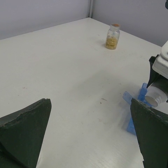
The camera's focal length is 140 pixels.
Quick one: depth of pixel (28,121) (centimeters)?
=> 9.9 cm
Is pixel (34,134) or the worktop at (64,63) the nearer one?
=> pixel (34,134)
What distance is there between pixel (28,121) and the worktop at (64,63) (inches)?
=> 15.3 in
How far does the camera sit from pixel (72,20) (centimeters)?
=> 80.6 cm
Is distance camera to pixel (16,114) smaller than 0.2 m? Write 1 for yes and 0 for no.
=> 1
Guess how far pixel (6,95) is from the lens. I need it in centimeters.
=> 35.0 cm
